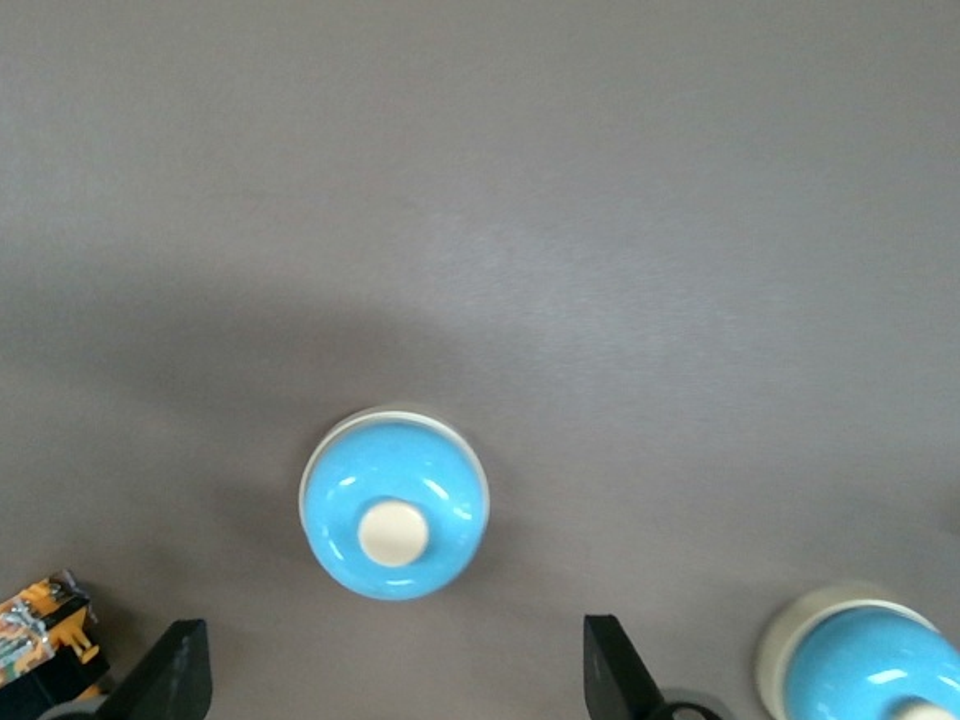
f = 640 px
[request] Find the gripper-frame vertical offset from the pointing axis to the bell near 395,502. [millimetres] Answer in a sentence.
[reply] In the gripper's frame, the vertical correction needed to align with the bell near 395,502 is 26 millimetres up.
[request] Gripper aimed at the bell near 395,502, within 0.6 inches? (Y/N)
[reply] N
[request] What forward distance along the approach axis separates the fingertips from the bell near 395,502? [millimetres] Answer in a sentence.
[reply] The forward distance from the fingertips along the gripper's pointing direction to the bell near 395,502 is 27 millimetres.
